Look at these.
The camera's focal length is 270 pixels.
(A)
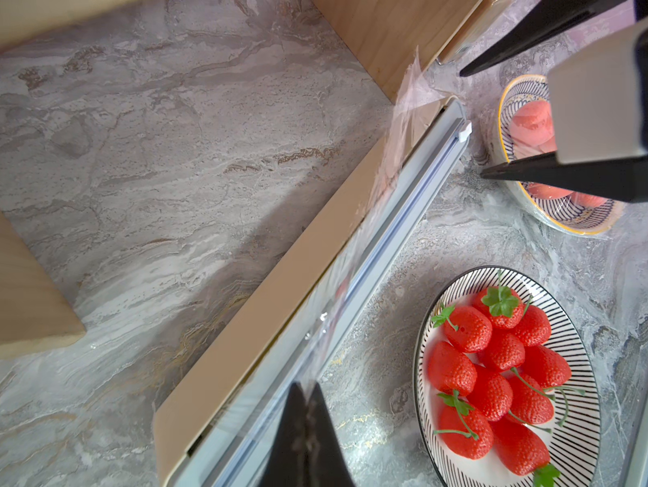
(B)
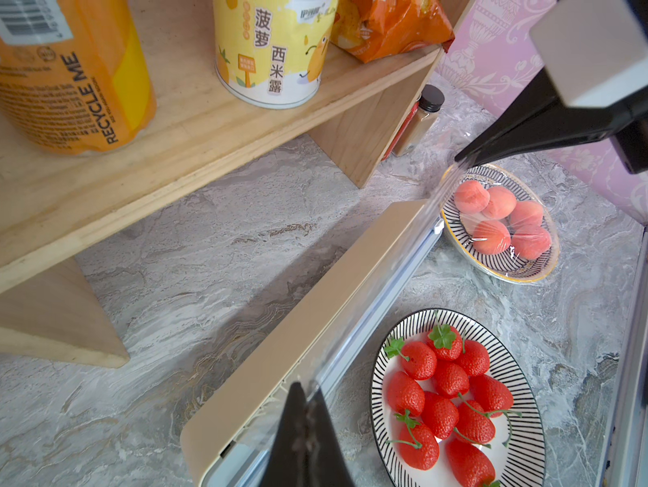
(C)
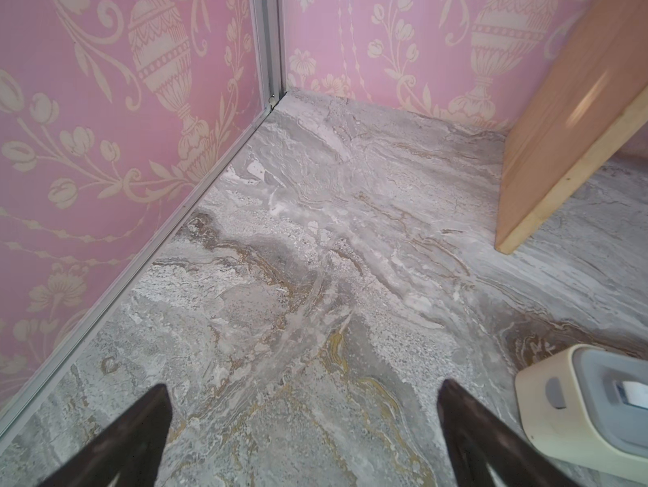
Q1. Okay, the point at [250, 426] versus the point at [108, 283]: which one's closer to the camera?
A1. The point at [250, 426], I think.

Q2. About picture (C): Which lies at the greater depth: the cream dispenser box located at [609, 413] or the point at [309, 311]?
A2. It would be the point at [309, 311].

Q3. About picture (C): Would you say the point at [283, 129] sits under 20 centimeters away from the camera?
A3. nope

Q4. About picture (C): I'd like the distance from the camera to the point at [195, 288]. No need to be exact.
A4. Depth: 24 centimeters.

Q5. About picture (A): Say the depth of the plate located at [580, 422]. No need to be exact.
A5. Close to 28 centimeters.

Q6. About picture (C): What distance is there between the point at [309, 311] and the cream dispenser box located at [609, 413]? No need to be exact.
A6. Straight line: 19 centimeters.

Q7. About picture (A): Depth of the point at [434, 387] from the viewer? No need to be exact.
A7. It's 25 centimeters away.

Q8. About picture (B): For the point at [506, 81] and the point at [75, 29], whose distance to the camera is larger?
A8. The point at [506, 81] is the farther one.

